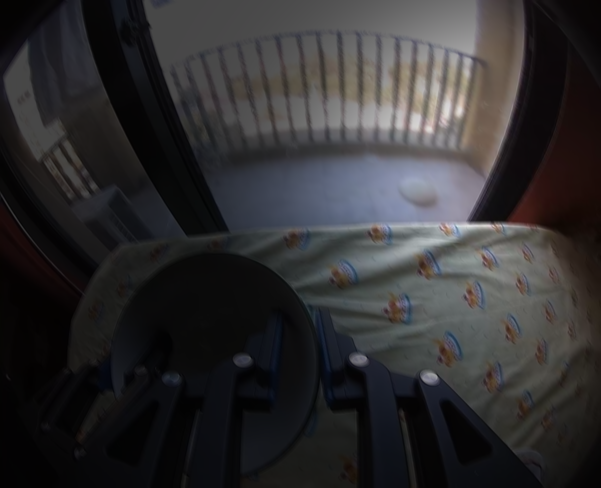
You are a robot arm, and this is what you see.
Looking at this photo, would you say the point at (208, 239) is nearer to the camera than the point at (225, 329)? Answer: Nope.
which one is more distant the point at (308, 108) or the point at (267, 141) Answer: The point at (267, 141).
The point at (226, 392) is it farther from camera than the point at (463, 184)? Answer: Nope.
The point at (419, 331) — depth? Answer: 22.5 centimeters.
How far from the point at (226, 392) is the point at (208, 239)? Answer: 30.4 centimeters.
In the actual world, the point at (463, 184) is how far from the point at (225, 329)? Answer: 59.9 centimeters.
